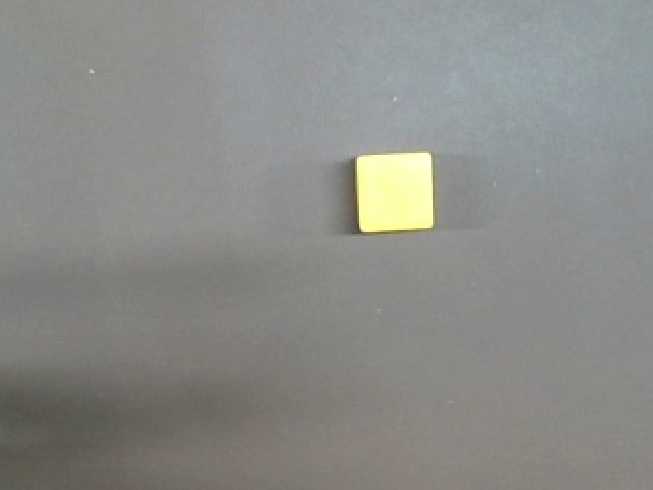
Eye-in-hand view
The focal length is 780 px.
Tell me the distance from the camera to the point at column 428, row 45. Measure in cm. Round it. Answer: 56 cm, roughly.
Is distance camera to the point at column 45, row 208 smaller than 26 cm? Answer: no
What is the distance between the camera and the point at column 502, row 29 (cm)? Round it. Answer: Roughly 56 cm.
Compute the depth of the point at column 232, row 442 in camera coordinates. Measure in cm. Round it. Answer: I'd estimate 59 cm.
camera to the point at column 377, row 186 distance pls
Measure in cm. Round it. Answer: The camera is 53 cm from the point at column 377, row 186.
Range to the point at column 144, row 37 (cm)? Round it. Answer: 56 cm or so.
Camera-to-point at column 260, row 17 range (cm)? Round it. Answer: It's about 56 cm away.
